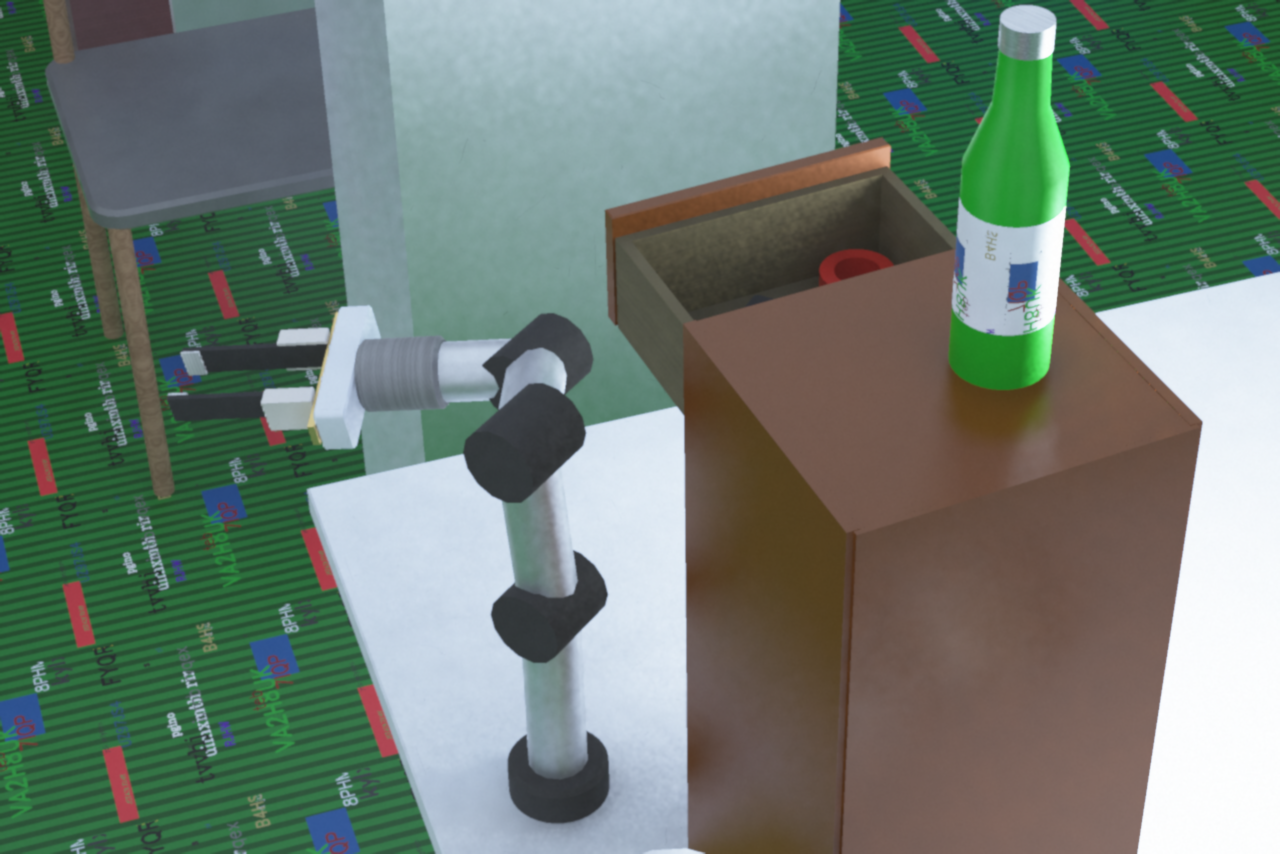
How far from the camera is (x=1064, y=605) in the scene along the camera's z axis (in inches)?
60.28

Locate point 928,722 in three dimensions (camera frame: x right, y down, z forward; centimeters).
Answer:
(17.2, 17.6, 154.1)

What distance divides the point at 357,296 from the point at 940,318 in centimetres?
164.1

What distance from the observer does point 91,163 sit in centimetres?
326.9

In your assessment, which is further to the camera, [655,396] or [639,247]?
[655,396]

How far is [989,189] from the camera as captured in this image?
1.438 metres

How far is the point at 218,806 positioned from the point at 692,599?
57.51 inches

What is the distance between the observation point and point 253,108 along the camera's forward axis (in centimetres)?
336.6

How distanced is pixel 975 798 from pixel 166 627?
1.849 m

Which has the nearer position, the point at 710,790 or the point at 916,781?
the point at 916,781

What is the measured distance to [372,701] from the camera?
10.356 ft

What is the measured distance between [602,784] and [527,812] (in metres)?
0.060

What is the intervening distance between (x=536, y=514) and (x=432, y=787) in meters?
0.306

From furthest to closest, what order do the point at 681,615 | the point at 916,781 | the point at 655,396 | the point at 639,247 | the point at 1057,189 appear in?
the point at 655,396, the point at 681,615, the point at 639,247, the point at 916,781, the point at 1057,189

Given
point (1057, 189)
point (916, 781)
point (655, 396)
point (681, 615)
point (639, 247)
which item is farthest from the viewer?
point (655, 396)

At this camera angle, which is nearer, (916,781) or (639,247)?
(916,781)

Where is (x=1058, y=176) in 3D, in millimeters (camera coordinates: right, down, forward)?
(233, -140, 1439)

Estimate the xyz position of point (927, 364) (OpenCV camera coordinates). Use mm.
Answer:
(172, -37, 1540)

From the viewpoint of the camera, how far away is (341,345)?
1.938 meters

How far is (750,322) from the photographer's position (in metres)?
1.576

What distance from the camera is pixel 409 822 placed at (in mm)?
2999

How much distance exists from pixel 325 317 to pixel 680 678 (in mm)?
1827

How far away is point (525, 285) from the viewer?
110.39 inches
